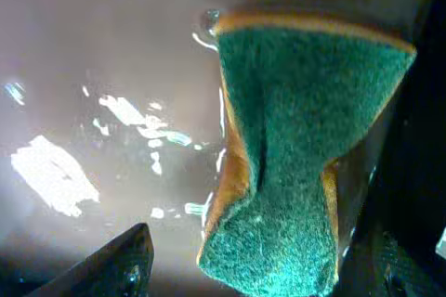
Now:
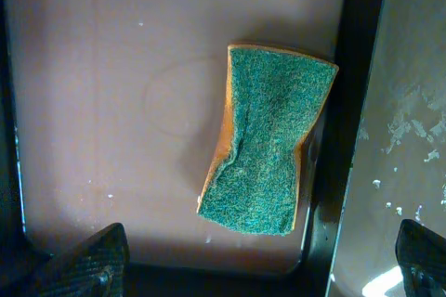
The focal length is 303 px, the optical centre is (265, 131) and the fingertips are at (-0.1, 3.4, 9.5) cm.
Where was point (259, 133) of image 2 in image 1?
[279, 169]
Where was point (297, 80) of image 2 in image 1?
[342, 84]
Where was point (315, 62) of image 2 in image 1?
[376, 47]
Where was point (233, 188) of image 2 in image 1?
[247, 240]
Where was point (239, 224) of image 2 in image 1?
[255, 290]
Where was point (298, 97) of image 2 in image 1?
[342, 114]
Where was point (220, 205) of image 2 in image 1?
[228, 260]
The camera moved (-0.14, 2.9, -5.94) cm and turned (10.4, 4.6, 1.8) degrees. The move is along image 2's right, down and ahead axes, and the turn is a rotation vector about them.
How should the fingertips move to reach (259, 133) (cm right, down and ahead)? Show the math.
In image 1: (279, 169)
Lens distortion: small
Without the rotation = (279, 169) rotated by (-10.4, -4.6, -1.8) degrees = (257, 227)
Disparity in y = 227 − 133 = 94 px
Pixels from centre = 227 − 131 = 96 px
Depth = (focal length × move down − pixels from centre × move ahead) ÷ disparity = (303 × 2.9 − 96 × (-5.94)) ÷ 94 = (878.7 − (-570.24)) ÷ 94 = 1448.94 ÷ 94 = 15.4 cm
Right of the camera = (x − centre x) × depth ÷ focal length = (259 − 265) × 15.4 ÷ 303 = -0.3 cm
Down from the camera = (y − centre y) × depth ÷ focal length = (133 − 131) × 15.4 ÷ 303 = 0.1 cm
From the fingertips = (right, down, depth) − fingertips = (-0.3, 0.1, 15.4) − (-0.1, 3.4, 9.5) = (-0.2, -3.3, 5.9) cm
Between the fingers? no
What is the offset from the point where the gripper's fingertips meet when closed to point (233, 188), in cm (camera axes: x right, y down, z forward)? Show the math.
In image 1: (247, 240)
Lens distortion: small
Without the rotation = (247, 240) rotated by (-10.4, -4.6, -1.8) degrees = (224, 309)
Disparity in y = 309 − 188 = 121 px
Pixels from centre = 309 − 131 = 178 px
Depth = (focal length × move down − pixels from centre × move ahead) ÷ disparity = (303 × 2.9 − 178 × (-5.94)) ÷ 121 = (878.7 − (-1057.32)) ÷ 121 = 1936.02 ÷ 121 = 16.0 cm
Right of the camera = (x − centre x) × depth ÷ focal length = (233 − 265) × 16.0 ÷ 303 = -1.7 cm
Down from the camera = (y − centre y) × depth ÷ focal length = (188 − 131) × 16.0 ÷ 303 = 3.0 cm
From the fingertips = (right, down, depth) − fingertips = (-1.7, 3.0, 16.0) − (-0.1, 3.4, 9.5) = (-1.6, -0.4, 6.5) cm
Between the fingers? no
